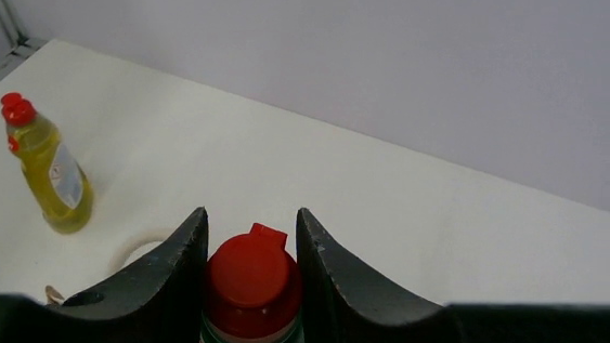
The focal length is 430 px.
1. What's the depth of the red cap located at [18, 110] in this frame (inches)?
The camera is 16.9 in from the red cap located at [18, 110].
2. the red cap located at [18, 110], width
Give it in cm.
I'd estimate 3.4 cm.
